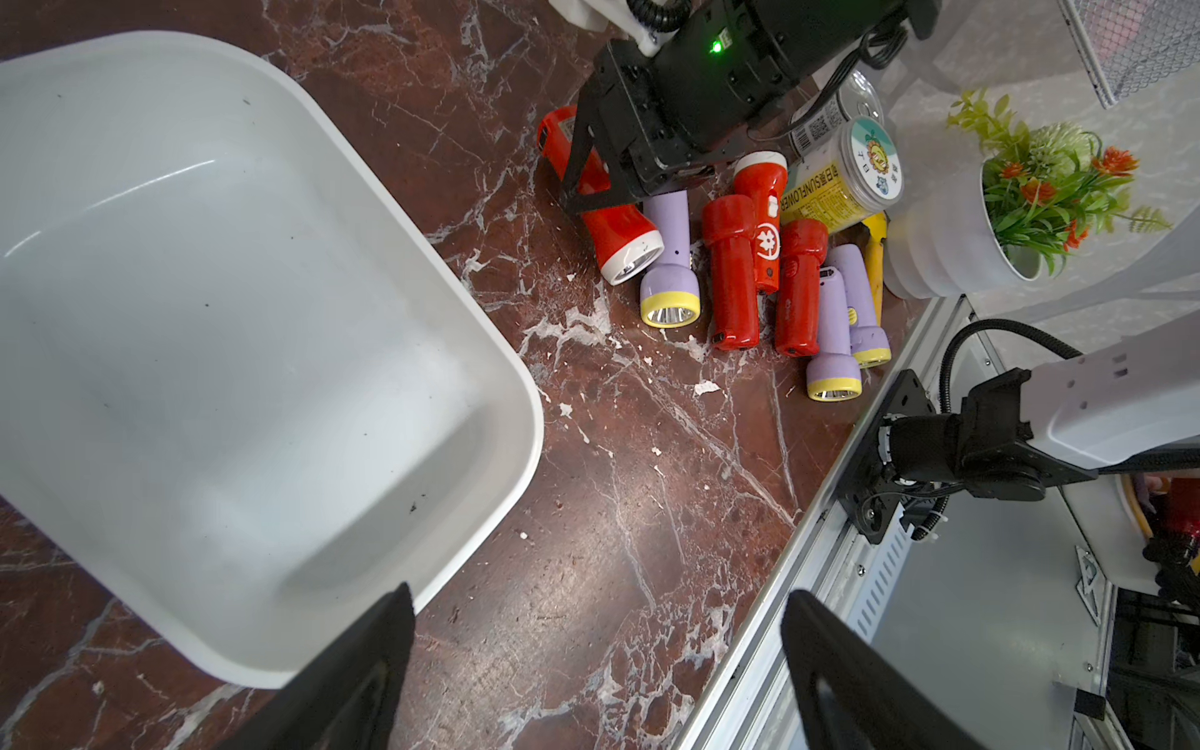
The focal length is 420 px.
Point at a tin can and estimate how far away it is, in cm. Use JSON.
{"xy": [847, 180], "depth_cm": 38.2}
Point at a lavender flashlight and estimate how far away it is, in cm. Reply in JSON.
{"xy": [669, 282], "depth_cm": 31.1}
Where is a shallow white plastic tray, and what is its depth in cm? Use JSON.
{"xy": [272, 407], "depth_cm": 22.2}
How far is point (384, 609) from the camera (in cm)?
8.4
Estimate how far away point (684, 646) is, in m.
0.31
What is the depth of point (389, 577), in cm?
22.3
